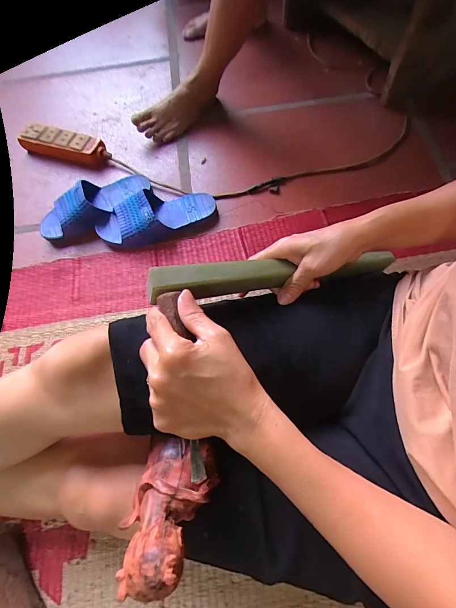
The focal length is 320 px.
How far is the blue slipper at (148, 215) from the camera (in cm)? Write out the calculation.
Opposite edges: (96, 233), (212, 197)
Physical size across the line of sight ≈ 22.6 cm
Size in the image = √((212 - 96)² + (233 - 197)²) = 121 px
Depth = focal length × physical size / size in the image = 320 × 22.6 / 121 = 59.8 cm
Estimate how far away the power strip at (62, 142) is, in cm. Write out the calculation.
Opposite edges: (17, 136), (107, 157)
Physical size across the line of sight ≈ 19.7 cm
Size in the image = √((107 - 17)² + (157 - 136)²) = 92 px
Depth = focal length × physical size / size in the image = 320 × 19.7 / 92 = 68.5 cm
